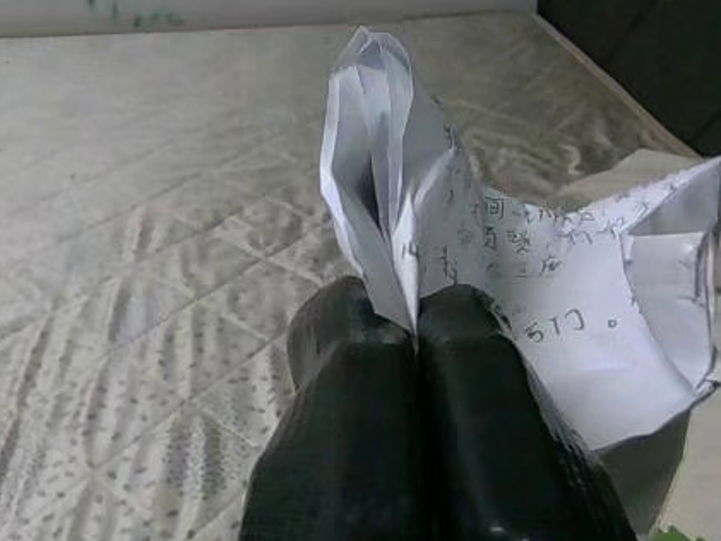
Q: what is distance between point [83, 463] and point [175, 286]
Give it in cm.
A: 20.7
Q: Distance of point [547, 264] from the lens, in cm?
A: 12.5
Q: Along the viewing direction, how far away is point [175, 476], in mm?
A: 505
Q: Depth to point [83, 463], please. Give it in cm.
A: 51.4
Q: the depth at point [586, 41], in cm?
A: 110.4
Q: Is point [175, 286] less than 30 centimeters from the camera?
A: no
